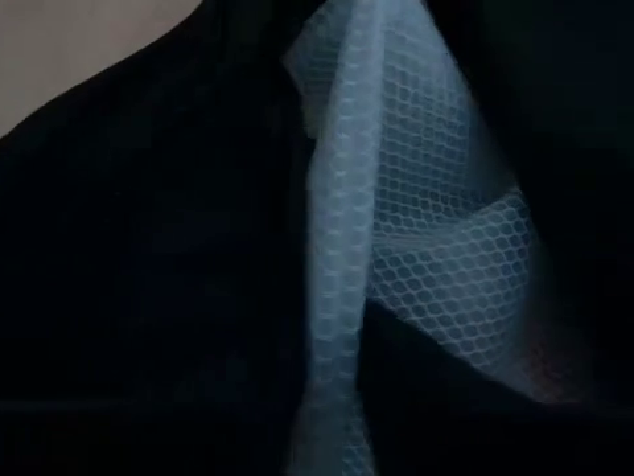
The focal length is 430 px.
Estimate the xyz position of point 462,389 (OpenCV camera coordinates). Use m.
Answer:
(0.021, 0.022, 0.063)

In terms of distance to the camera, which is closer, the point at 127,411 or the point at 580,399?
the point at 127,411

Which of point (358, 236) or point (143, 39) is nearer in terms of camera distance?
point (358, 236)

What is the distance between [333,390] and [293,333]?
16mm

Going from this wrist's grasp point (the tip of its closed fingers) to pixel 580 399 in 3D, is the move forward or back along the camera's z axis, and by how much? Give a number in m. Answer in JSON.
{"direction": "forward", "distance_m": 0.045}

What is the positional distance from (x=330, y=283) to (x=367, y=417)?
2.8cm

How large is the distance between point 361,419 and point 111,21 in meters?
0.199

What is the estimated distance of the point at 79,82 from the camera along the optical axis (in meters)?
0.173

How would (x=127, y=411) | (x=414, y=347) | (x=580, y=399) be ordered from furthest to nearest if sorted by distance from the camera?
(x=580, y=399) → (x=414, y=347) → (x=127, y=411)

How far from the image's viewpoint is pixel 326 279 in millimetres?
93

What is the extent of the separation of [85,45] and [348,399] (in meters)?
0.184

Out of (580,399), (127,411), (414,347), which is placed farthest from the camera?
(580,399)

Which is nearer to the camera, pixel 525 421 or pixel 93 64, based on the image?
pixel 525 421

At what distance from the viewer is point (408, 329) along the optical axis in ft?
0.282

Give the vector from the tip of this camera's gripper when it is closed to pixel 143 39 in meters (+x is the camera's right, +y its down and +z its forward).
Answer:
(-0.082, -0.112, 0.084)

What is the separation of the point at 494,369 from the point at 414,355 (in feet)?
0.261

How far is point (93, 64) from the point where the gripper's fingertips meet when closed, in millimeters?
153

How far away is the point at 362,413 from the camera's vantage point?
90mm

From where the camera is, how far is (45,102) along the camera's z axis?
0.538 ft

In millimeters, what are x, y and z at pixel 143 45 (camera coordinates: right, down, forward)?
(-80, -89, 191)

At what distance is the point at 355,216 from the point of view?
98 millimetres

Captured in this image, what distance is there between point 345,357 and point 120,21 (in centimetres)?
18.9

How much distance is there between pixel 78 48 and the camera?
17.9 cm

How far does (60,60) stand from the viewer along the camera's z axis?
17.3 cm

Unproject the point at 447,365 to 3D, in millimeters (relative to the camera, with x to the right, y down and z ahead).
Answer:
(21, 21, 71)

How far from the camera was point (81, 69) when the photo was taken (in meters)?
0.175
